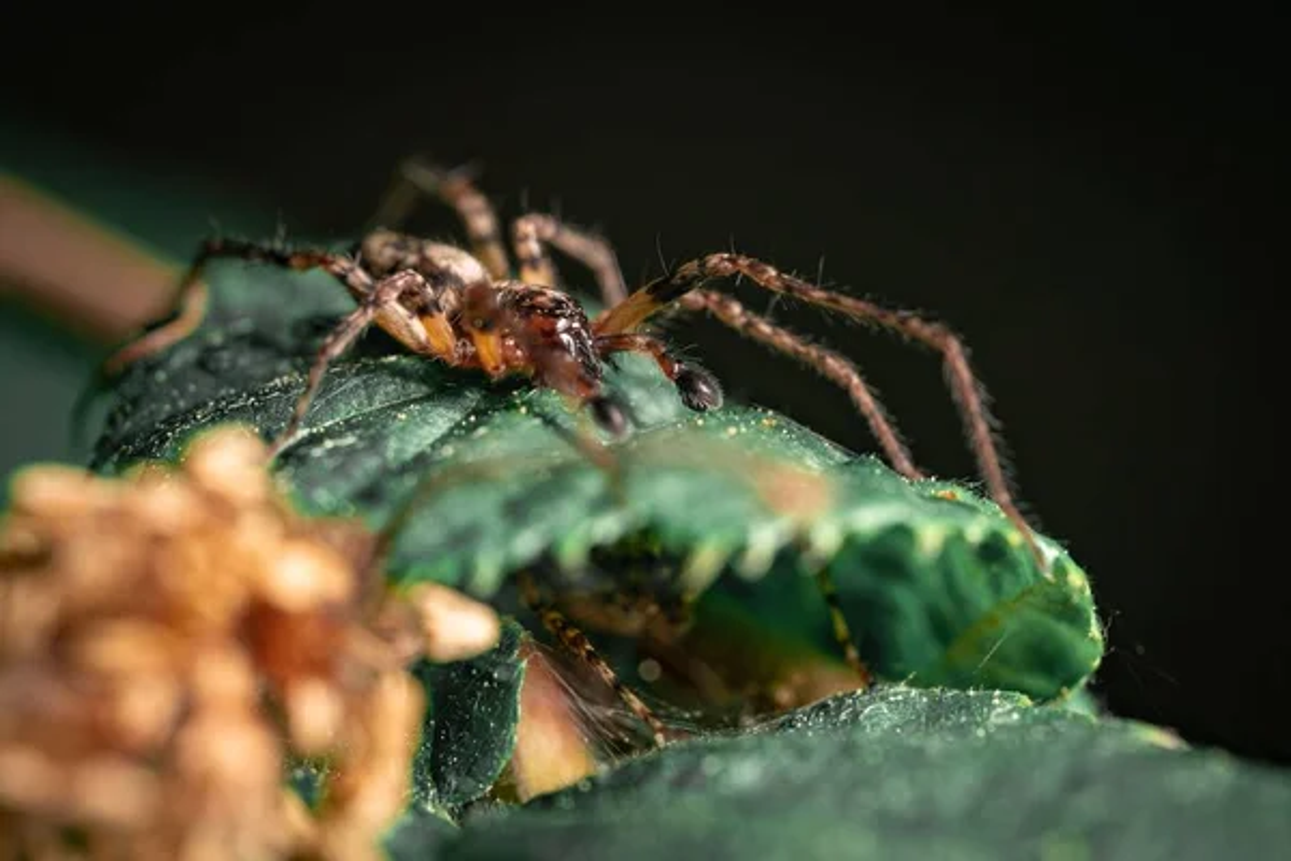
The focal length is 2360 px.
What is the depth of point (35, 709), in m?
0.043
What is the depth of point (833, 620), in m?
0.057
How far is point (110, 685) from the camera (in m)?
0.043
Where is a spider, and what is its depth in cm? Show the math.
Pixel: (562, 334)
Edges: (201, 250), (988, 412)
Size in the image = sqrt((988 - 201)^2 + (412 - 250)^2) = 804 px
Actual size ≈ 2.3 cm
Depth = focal length * actual size / size in the image = 2360 * 2.3 / 804 = 6.8 cm
